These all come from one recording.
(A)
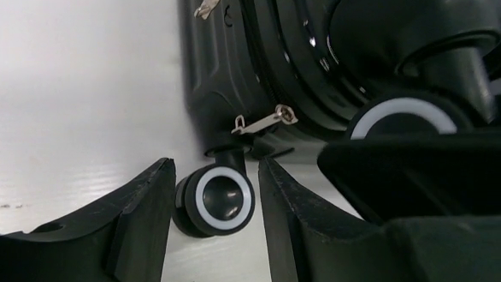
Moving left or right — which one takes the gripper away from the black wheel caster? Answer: Left.
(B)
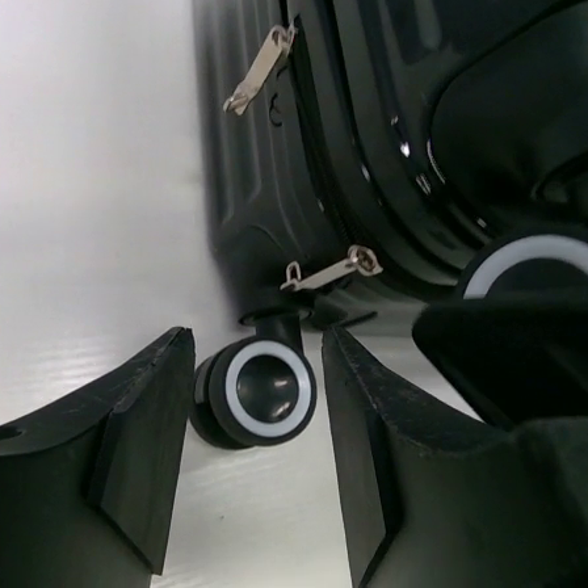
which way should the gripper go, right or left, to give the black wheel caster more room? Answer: Left.
